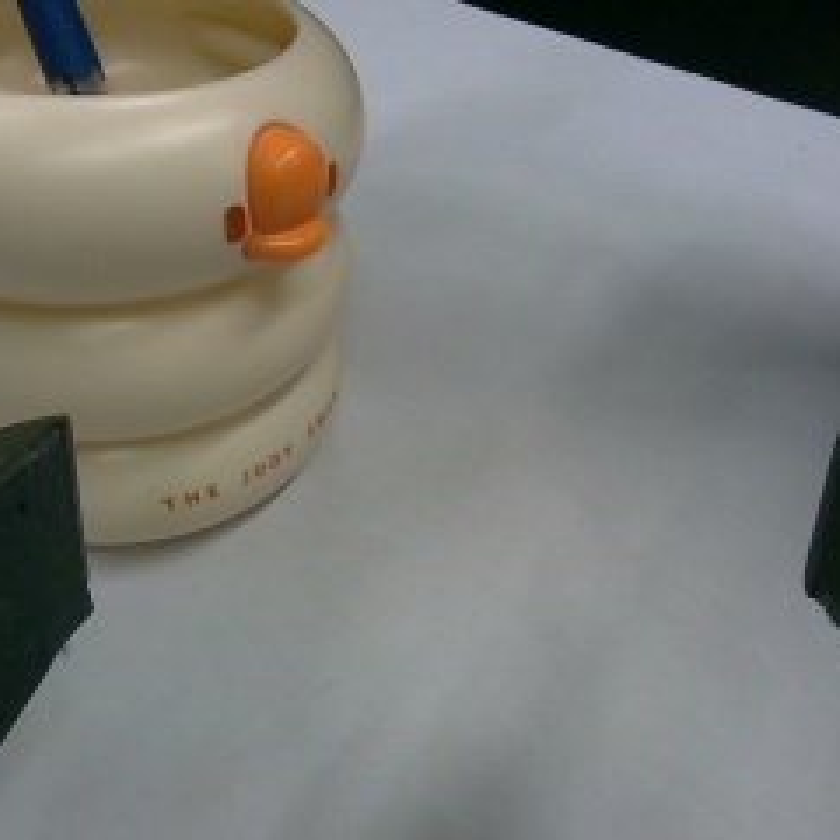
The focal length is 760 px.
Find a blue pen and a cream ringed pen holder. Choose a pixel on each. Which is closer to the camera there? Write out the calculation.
Blue pen: at (71, 43), depth ~ 15.4 cm
Cream ringed pen holder: at (99, 243), depth ~ 11.5 cm
Depths: 11.5 < 15.4
Answer: cream ringed pen holder
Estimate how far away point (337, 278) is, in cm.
16.2
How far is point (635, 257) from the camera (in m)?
0.29
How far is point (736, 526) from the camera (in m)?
0.20
